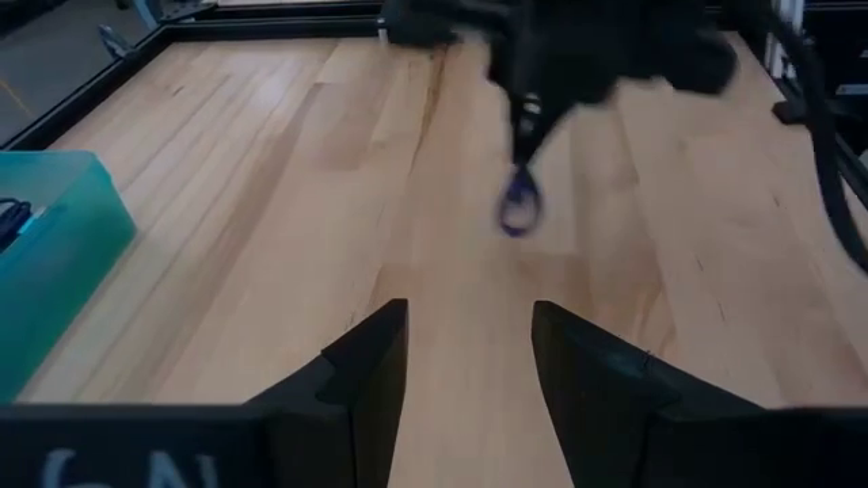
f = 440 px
The lateral move that lines the hand up with the teal tray at pixel (54, 258) is 26 cm to the left.
From the lens, the teal tray at pixel (54, 258) is about 28 cm away.
